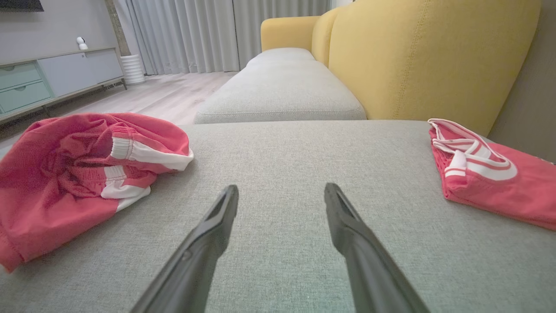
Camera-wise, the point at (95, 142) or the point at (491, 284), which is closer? The point at (491, 284).
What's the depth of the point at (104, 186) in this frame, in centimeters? 22.4 cm.
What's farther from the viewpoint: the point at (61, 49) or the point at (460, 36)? The point at (61, 49).
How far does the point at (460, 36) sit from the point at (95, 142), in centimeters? 70.2 cm.
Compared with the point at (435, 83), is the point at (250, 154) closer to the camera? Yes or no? Yes.
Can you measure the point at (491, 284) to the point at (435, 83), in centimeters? 52.1 cm.
